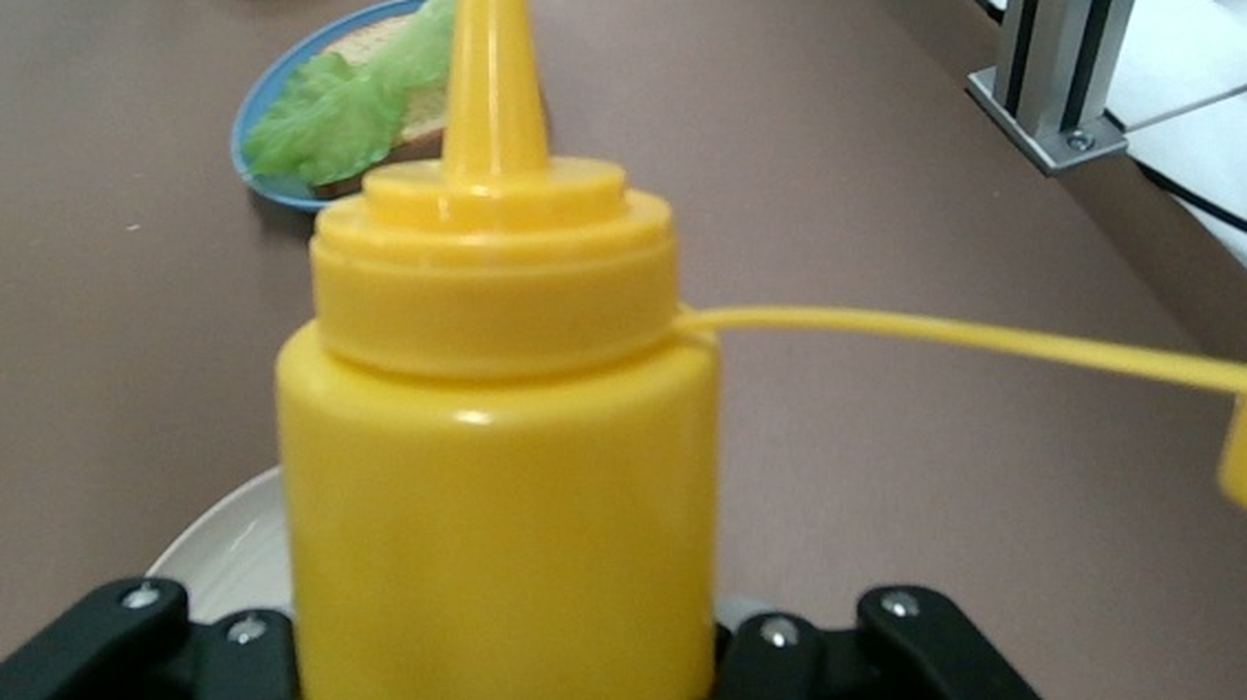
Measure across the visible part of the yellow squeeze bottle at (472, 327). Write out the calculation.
Physical size ≈ 4.3 cm
Edge pixels: (302, 327), (679, 327)
Size in pixels = 679 − 302 = 377 px
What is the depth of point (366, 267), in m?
0.085
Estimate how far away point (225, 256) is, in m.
0.509
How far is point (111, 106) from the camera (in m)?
0.650
